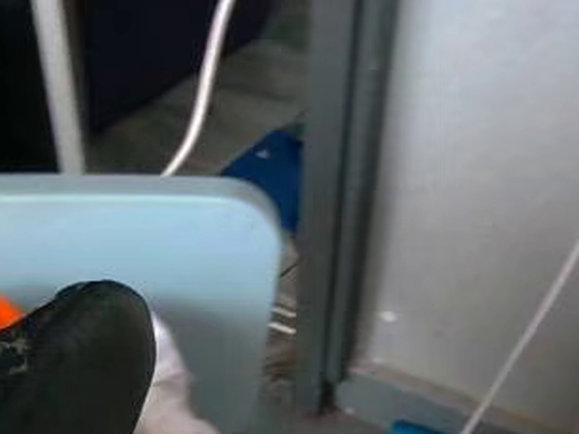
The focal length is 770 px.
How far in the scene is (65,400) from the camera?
0.248ft

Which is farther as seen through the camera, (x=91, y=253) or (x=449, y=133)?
(x=449, y=133)

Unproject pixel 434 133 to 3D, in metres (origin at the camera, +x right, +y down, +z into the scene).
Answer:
(0.165, -0.094, 0.865)

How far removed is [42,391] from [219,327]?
0.384m

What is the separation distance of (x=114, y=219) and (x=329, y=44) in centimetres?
45.5

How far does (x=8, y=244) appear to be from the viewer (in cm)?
41.6

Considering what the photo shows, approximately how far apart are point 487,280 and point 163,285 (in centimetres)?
57.5

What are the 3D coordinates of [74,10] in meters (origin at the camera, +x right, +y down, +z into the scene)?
(-0.314, -0.303, 1.187)

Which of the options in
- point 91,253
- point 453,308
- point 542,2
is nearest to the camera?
point 91,253

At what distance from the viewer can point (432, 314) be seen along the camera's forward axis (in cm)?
98.7

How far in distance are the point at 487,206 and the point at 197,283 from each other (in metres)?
0.519

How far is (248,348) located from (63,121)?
875 millimetres

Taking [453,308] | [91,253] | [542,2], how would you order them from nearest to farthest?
[91,253] → [542,2] → [453,308]

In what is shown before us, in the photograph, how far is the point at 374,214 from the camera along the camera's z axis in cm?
95.3

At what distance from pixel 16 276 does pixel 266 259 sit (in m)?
0.135

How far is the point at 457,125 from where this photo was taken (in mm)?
847

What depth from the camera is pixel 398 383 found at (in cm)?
104.6

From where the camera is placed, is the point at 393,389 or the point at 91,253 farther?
the point at 393,389

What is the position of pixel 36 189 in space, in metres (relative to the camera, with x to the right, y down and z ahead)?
(-0.131, -0.014, 0.415)

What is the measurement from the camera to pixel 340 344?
1.025 m

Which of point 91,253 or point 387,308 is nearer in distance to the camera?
point 91,253

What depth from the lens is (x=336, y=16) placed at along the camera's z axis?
794 mm

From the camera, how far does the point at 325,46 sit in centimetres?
81.6
